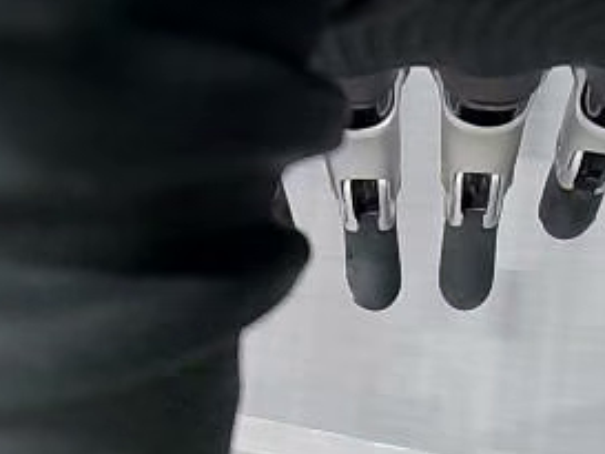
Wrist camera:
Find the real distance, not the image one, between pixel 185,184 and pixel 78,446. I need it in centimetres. I'd say 2.2 centimetres.
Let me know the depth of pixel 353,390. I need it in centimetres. The camera is 60.8 centimetres from pixel 353,390.
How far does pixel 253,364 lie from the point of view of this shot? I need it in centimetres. Approximately 68.5 centimetres.
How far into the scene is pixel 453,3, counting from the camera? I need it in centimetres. It's about 7.8 centimetres away.
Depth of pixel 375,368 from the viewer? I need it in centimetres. About 60.0 centimetres.
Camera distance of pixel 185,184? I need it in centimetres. The camera is 5.4 centimetres from pixel 185,184.
